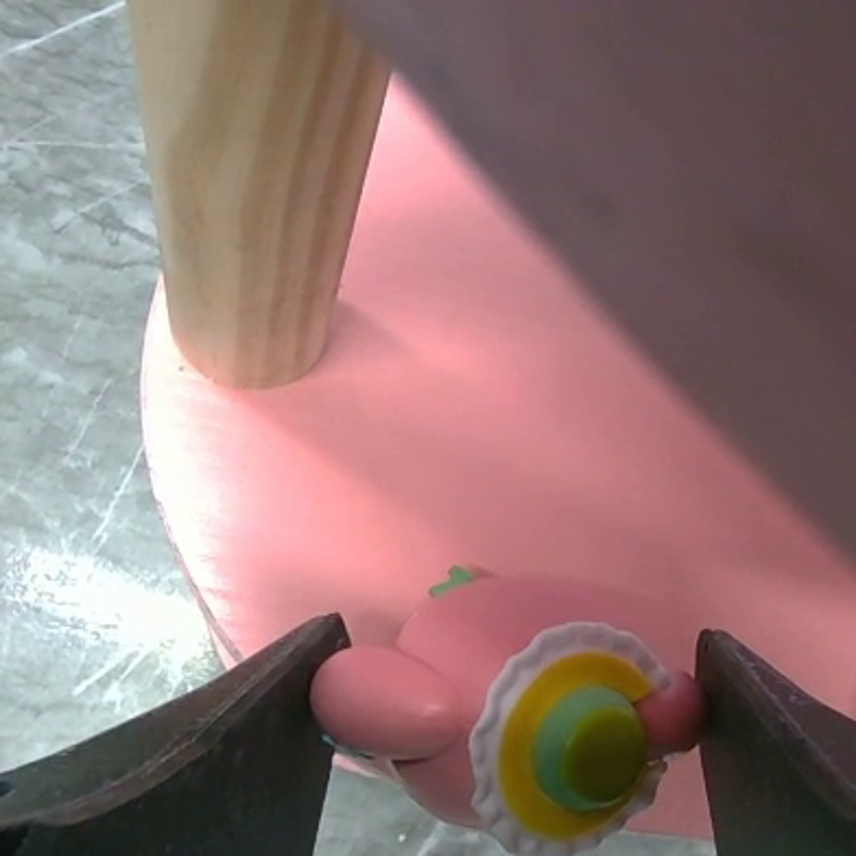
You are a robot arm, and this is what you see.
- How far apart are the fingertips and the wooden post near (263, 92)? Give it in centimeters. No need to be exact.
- ~9 centimetres
